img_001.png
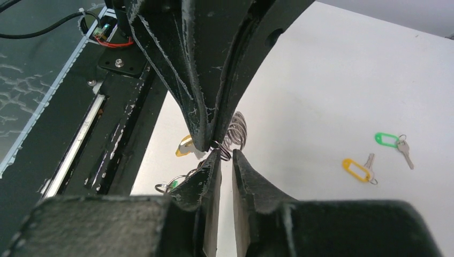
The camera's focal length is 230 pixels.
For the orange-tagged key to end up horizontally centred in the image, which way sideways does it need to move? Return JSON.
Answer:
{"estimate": "left"}
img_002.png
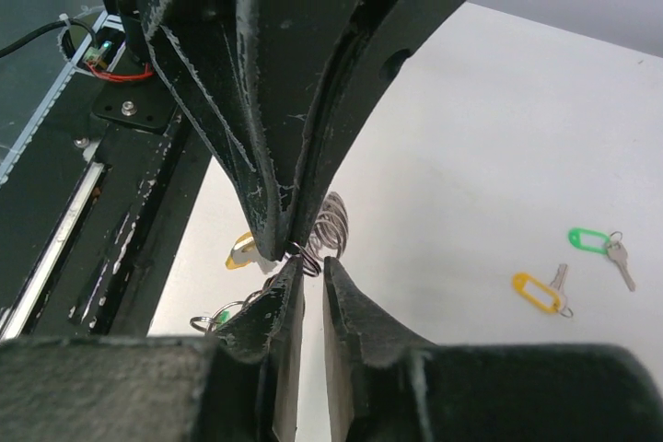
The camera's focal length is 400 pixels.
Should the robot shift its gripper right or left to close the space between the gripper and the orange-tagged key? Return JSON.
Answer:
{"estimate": "right"}
